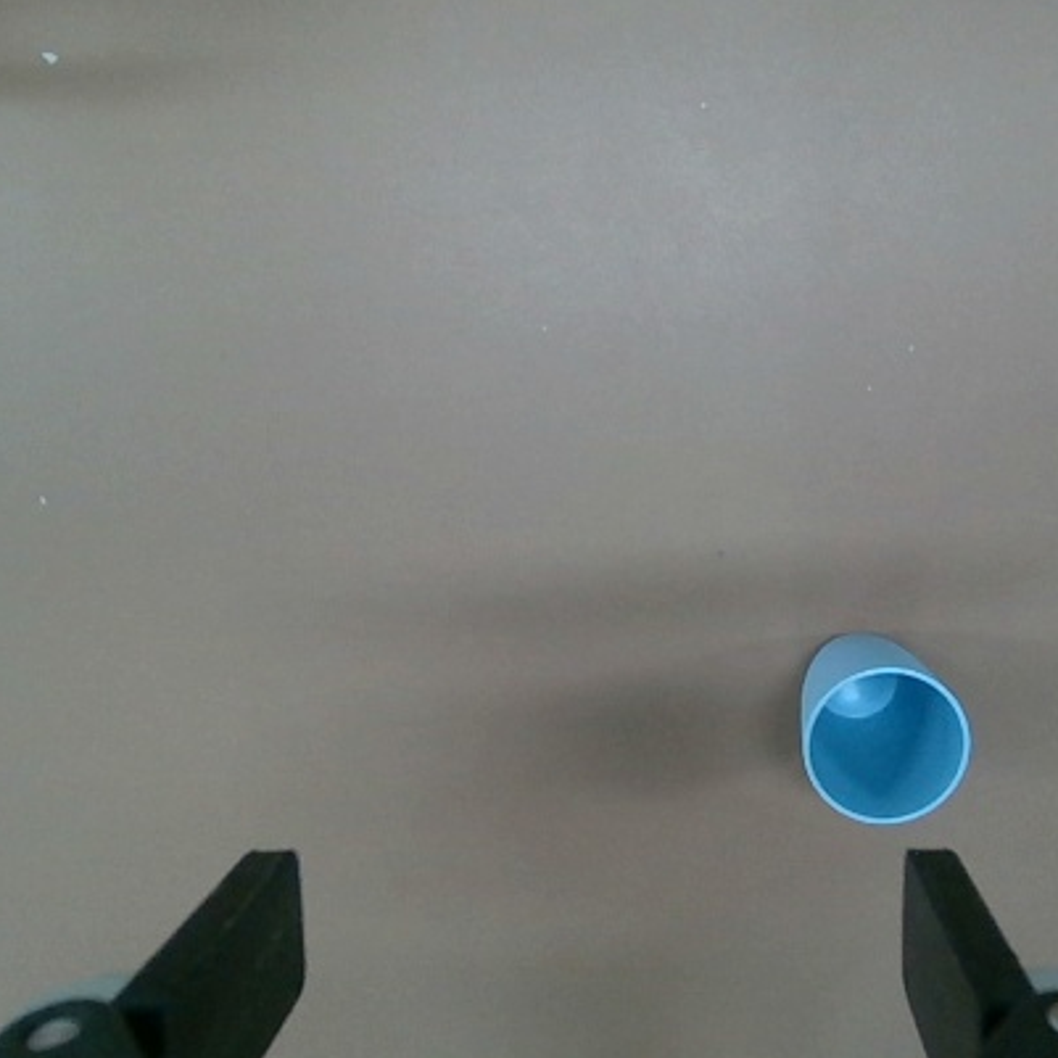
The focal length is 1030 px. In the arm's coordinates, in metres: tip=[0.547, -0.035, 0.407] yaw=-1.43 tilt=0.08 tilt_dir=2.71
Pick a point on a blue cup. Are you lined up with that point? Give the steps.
Blue cup: at (887, 740)
Where the gripper would land: (684, 483)
Offset right in the image ≈ 0.110 m
Offset up in the image ≈ -0.139 m
Image right, in the arm's axes = (cos(yaw), sin(yaw)) = (cos(-1.43), sin(-1.43)) = (0.140, -0.990)
Image up, in the arm's axes = (-sin(yaw), cos(yaw)) = (0.990, 0.140)
Move = offset right × image right + offset up × image up = 0.110 × (0.140, -0.990) + (-0.139) × (0.990, 0.140) = (-0.122, -0.128) m
Goal = tip + move = (0.547, -0.035) + (-0.122, -0.128) = (0.425, -0.163) m
Length of the move = √((-0.122)² + (-0.128)²) = 0.177 m
Lined up (within 0.02 m)? 0.177 ≥ 0.02, so no
